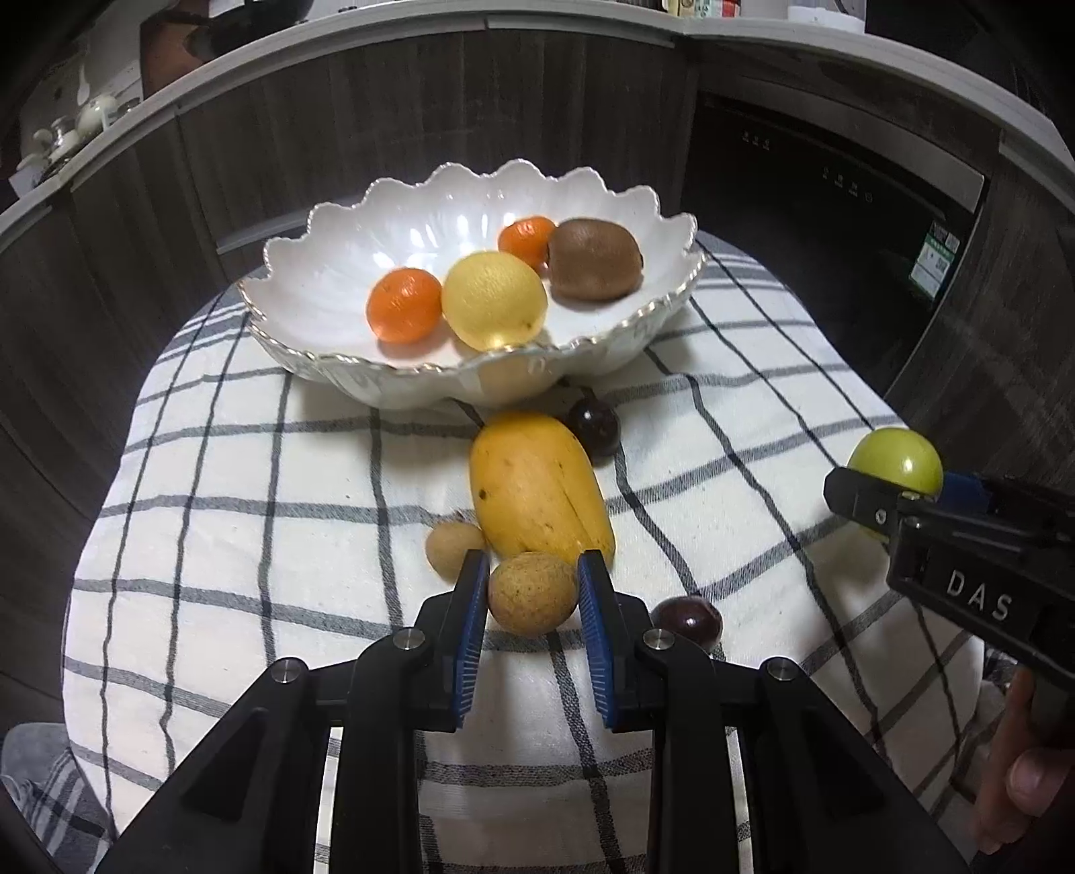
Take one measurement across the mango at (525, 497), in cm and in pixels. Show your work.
True size ≈ 4.6 cm
Edges: (476, 512), (595, 478)
Apparent size = √((595 − 476)² + (512 − 478)²) = 124 px
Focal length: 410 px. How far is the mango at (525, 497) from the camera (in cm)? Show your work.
Depth = focal length × true size / apparent size = 410 × 4.6 / 124 = 15.2 cm
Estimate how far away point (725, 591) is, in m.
0.15
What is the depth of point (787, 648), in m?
0.13
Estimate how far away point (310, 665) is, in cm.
12.9
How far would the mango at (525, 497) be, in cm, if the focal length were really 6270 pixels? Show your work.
Depth = focal length × true size / apparent size = 6270 × 4.6 / 124 = 232.6 cm
